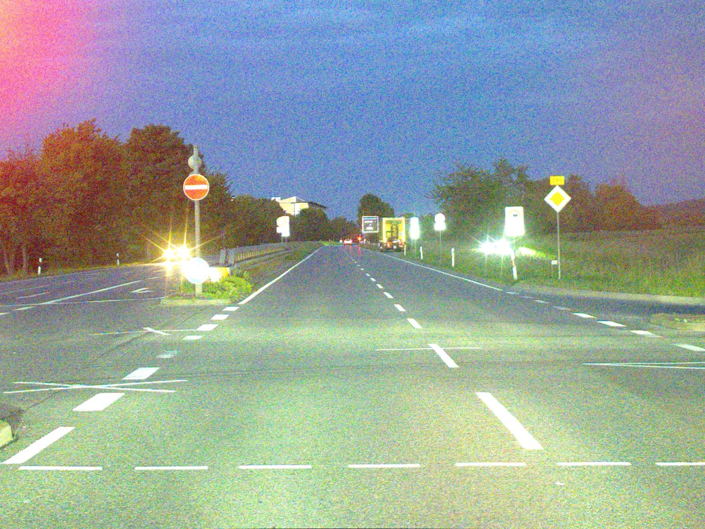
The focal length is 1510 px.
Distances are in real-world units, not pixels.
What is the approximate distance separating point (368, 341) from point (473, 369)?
4859mm

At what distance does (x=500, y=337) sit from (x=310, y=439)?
488 inches

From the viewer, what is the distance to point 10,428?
1117 cm

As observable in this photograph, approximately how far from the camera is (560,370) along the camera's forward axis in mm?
17663

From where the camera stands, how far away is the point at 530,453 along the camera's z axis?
35.5 feet

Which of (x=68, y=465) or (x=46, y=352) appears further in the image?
(x=46, y=352)

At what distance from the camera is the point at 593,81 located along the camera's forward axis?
1787 inches

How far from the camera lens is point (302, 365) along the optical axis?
18.3m

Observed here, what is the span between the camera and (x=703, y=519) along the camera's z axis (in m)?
8.36

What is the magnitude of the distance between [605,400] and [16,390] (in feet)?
19.3

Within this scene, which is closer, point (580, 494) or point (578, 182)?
point (580, 494)

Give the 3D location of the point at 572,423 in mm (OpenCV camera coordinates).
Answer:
(1833, 1314, 12598)

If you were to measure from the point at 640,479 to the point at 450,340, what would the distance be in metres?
13.1

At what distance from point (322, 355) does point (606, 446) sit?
8870 millimetres

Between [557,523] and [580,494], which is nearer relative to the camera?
[557,523]

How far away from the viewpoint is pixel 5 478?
955 cm

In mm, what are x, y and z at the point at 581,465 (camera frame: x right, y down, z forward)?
(1557, 1354, 10269)

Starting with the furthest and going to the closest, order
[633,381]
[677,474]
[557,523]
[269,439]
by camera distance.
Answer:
1. [633,381]
2. [269,439]
3. [677,474]
4. [557,523]

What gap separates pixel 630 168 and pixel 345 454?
3633cm

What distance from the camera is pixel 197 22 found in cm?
3466

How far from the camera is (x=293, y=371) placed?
17.4m

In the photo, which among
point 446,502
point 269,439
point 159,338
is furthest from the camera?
point 159,338

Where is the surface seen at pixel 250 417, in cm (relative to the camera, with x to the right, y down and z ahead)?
(-87, 131, 1296)
